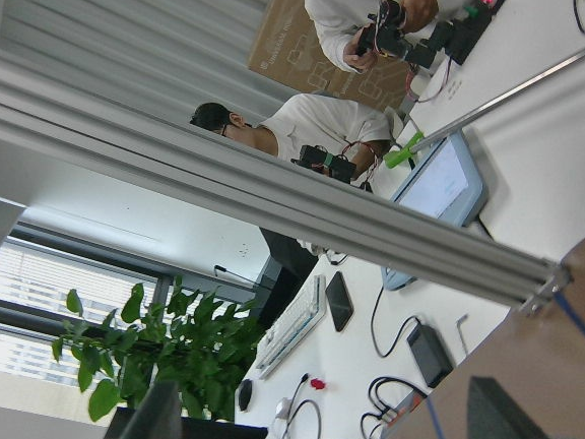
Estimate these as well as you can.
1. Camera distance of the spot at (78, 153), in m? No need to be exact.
0.39
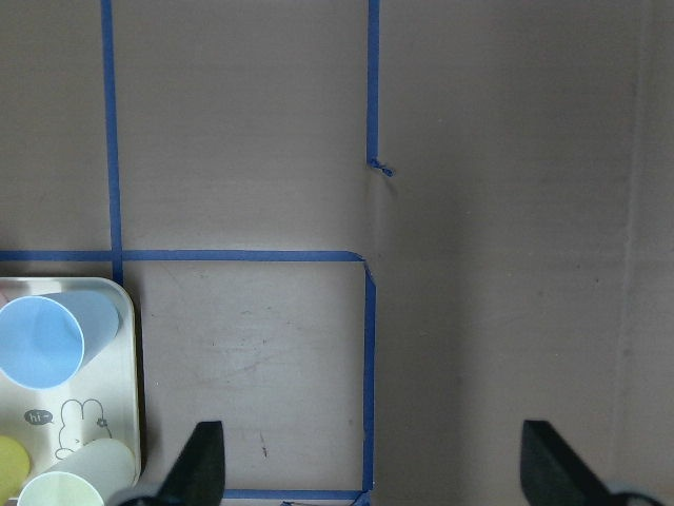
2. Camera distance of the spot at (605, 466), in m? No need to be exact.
0.48
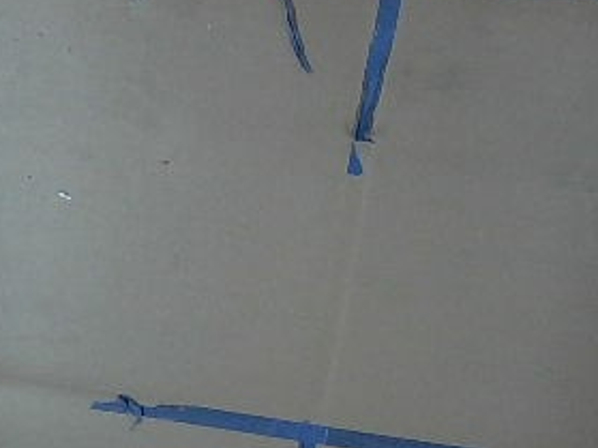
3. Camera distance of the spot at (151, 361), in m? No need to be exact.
0.51
